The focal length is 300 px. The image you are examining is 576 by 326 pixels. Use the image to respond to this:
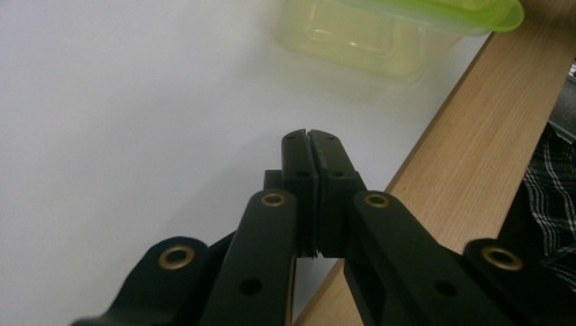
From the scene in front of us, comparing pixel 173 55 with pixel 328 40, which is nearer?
pixel 173 55

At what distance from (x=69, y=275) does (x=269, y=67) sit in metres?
0.124

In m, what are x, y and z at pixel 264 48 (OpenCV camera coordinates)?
(-0.013, -0.063, 0.162)

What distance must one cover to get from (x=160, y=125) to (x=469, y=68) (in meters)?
0.205

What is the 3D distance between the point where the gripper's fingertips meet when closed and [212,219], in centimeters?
4.5

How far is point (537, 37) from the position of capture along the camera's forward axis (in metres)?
0.237

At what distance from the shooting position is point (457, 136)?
6.94 inches

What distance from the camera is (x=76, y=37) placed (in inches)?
5.72

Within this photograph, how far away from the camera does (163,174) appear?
0.398 ft

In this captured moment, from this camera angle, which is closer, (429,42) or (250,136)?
(250,136)

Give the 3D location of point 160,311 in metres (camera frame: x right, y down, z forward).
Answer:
(-0.021, 0.025, 0.048)

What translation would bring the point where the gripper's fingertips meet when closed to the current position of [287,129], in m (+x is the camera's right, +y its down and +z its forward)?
(-0.010, -0.018, 0.030)

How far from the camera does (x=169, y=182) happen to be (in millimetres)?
120

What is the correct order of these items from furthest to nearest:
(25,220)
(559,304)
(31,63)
1. (31,63)
2. (25,220)
3. (559,304)

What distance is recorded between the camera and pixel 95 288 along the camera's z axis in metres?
0.099

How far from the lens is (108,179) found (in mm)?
116

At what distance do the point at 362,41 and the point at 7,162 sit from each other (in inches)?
7.16

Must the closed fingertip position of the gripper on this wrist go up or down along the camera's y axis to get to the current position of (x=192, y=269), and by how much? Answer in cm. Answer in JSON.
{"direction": "down", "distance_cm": 1.9}

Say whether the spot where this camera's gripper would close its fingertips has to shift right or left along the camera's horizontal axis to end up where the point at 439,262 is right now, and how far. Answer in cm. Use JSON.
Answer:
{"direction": "right", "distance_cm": 1.9}

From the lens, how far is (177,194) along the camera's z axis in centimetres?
11.8

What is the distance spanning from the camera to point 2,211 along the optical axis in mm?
105

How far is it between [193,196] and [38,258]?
5.5 cm

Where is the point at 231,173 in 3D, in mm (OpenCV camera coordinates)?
(-24, 4, 126)

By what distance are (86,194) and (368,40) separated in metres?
0.168

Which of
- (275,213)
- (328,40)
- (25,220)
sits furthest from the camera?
(328,40)

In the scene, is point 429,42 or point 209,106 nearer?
point 209,106
